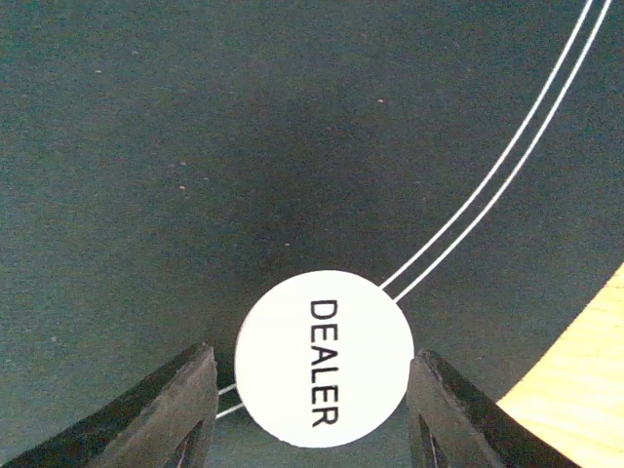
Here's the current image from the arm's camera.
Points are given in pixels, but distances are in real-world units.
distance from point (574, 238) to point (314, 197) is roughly 3in
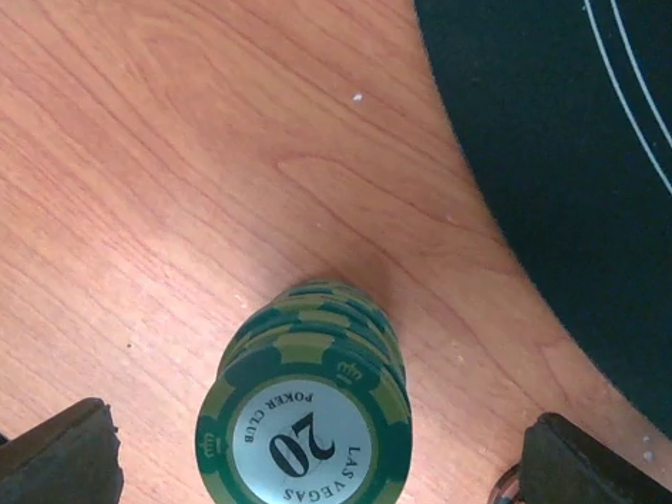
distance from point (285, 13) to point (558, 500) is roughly 5in
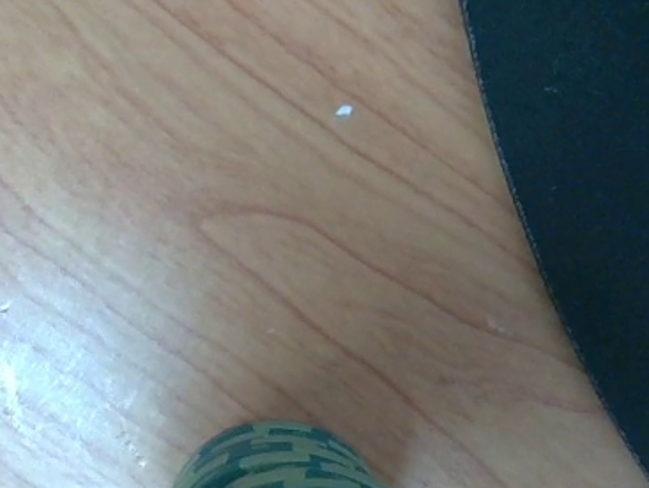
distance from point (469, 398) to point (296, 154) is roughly 2in
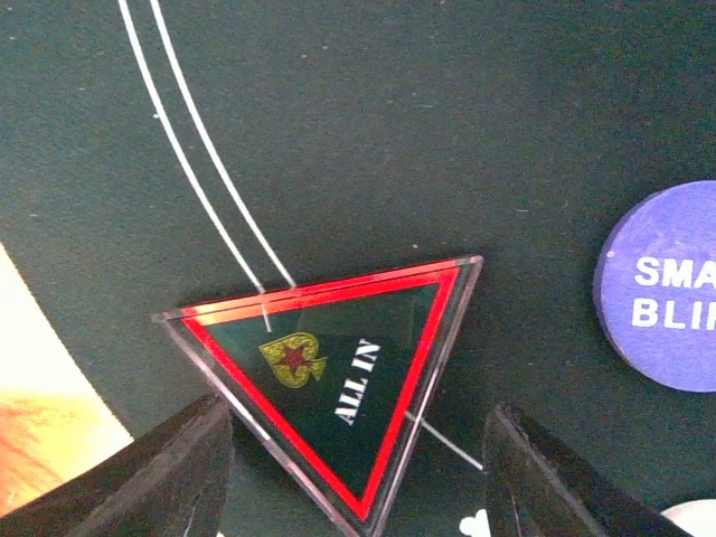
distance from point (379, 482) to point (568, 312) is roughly 2in
